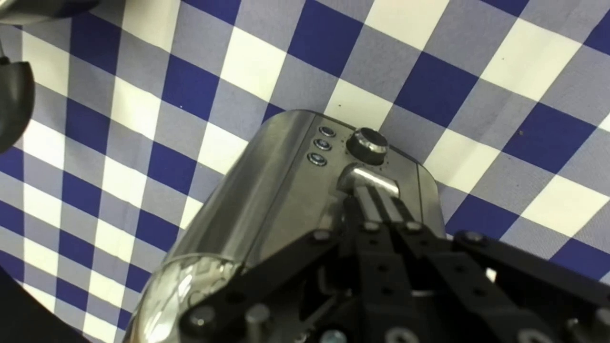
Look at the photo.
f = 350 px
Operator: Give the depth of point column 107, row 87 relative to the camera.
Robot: 30.0 centimetres
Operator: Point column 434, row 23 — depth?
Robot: 22.7 centimetres
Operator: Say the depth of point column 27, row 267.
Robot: 42.9 centimetres
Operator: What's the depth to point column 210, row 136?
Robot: 29.9 centimetres
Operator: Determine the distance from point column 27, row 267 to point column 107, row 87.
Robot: 28.5 centimetres
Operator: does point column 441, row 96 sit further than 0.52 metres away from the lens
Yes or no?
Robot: no
